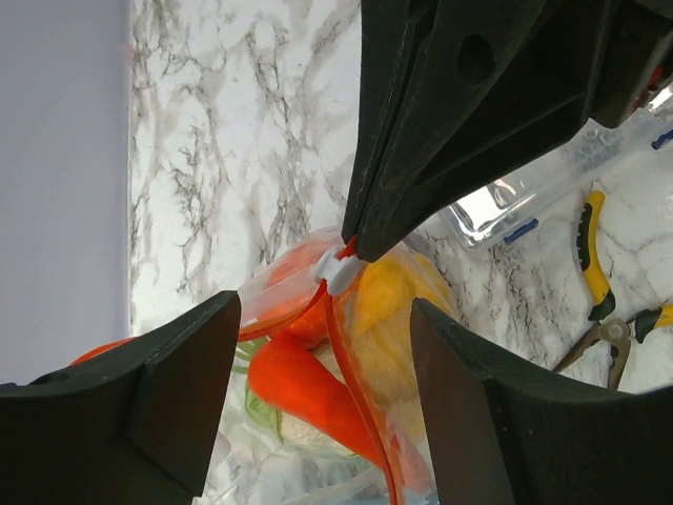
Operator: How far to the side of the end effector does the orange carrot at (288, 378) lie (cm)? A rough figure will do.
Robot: 2 centimetres to the left
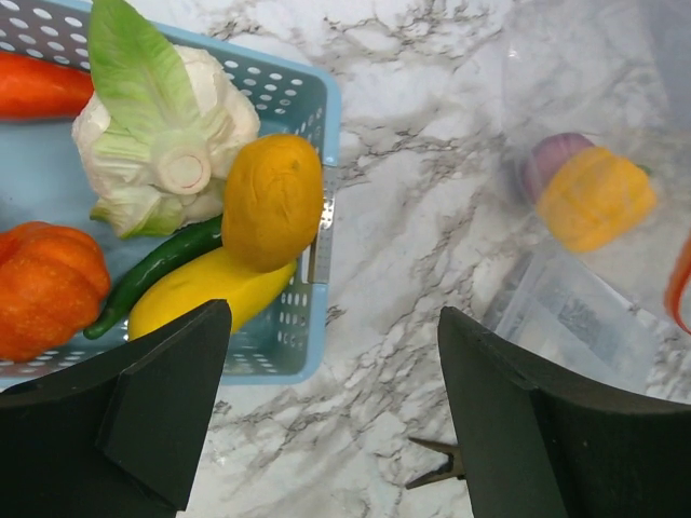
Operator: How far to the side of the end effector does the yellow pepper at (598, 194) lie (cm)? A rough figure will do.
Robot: 22 centimetres to the right
